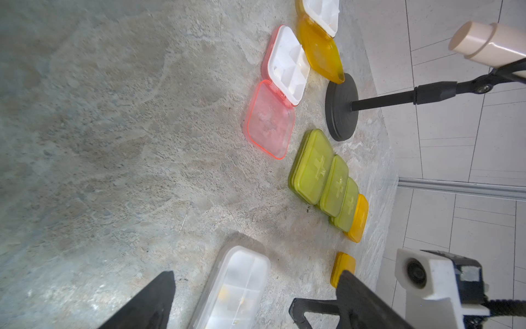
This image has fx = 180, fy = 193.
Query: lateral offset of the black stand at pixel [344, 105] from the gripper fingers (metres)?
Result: Right: 0.156 m
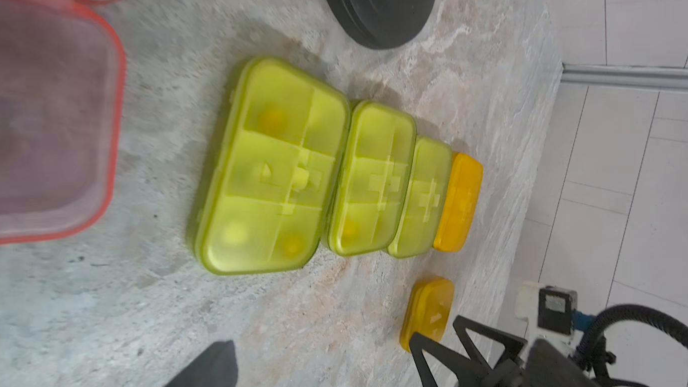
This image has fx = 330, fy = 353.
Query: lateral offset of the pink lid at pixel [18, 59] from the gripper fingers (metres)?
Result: Left: 0.108 m
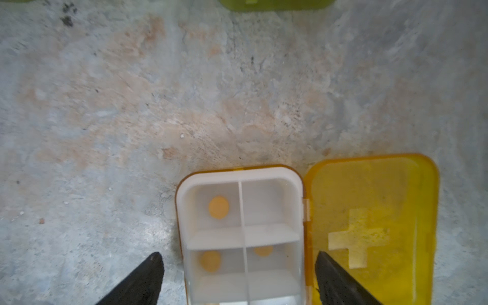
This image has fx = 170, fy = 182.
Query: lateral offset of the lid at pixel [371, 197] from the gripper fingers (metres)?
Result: Right: 0.084 m
